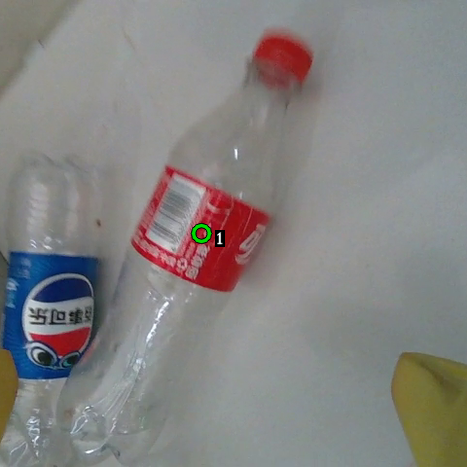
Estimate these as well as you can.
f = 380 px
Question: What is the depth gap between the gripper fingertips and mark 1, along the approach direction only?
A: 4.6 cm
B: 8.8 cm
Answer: B: 8.8 cm

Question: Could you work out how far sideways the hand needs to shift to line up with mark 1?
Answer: Left: 0.1 cm

